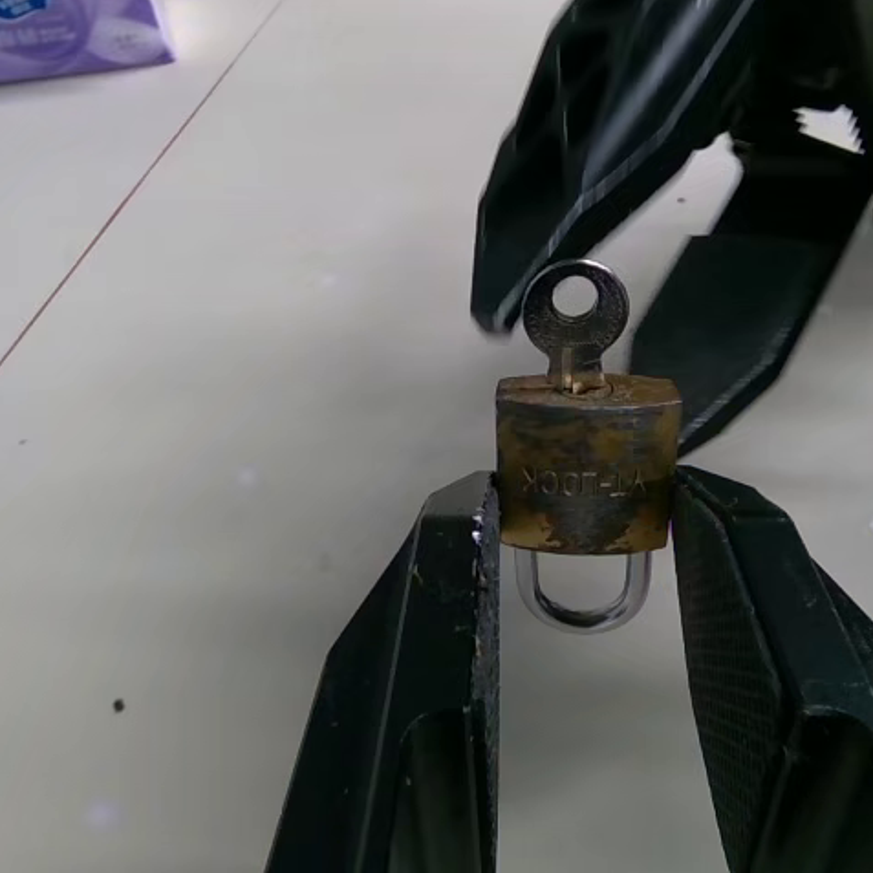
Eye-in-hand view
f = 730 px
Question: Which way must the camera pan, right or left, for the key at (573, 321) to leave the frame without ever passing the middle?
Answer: Left.

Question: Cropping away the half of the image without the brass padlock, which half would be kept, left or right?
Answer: Right.

